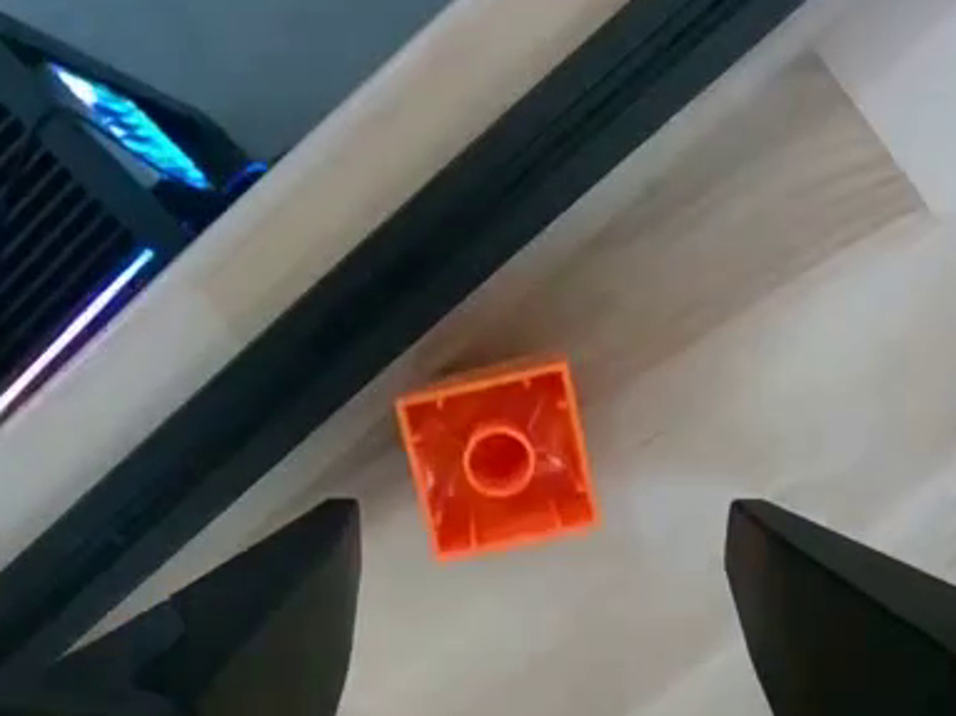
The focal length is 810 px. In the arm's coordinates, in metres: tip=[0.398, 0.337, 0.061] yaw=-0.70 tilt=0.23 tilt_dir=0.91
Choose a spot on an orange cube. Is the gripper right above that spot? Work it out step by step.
Orange cube: pixel (497, 455)
Spot straight below the gripper: (532, 467)
Offset right in the image ≈ -0.007 m
Offset up in the image ≈ 0.002 m
Image right, in the arm's axes = (cos(yaw), sin(yaw)) = (cos(-0.70), sin(-0.70)) = (0.765, -0.644)
Image up, in the arm's axes = (-sin(yaw), cos(yaw)) = (0.644, 0.765)
Move = offset right * image right + offset up * image up = -0.007 * (0.765, -0.644) + 0.002 * (0.644, 0.765) = (-0.004, 0.006) m
Target = tip + move = (0.398, 0.337) + (-0.004, 0.006) = (0.394, 0.343) m
Distance to move = sqrt((-0.004)^2 + 0.006^2) = 0.007 m
Lined up (within 0.02 m)? 0.007 < 0.02, so yes
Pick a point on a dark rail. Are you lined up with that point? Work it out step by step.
Dark rail: pixel (415, 230)
Spot straight below the gripper: (532, 467)
Offset right in the image ≈ -0.022 m
Offset up in the image ≈ 0.043 m
Image right, in the arm's axes = (cos(yaw), sin(yaw)) = (cos(-0.70), sin(-0.70)) = (0.765, -0.644)
Image up, in the arm's axes = (-sin(yaw), cos(yaw)) = (0.644, 0.765)
Move = offset right * image right + offset up * image up = -0.022 * (0.765, -0.644) + 0.043 * (0.644, 0.765) = (0.011, 0.047) m
Target = tip + move = (0.398, 0.337) + (0.011, 0.047) = (0.409, 0.384) m
Distance to move = sqrt(0.011^2 + 0.047^2) = 0.048 m
Lined up (within 0.02 m)? 0.048 >= 0.02, so no
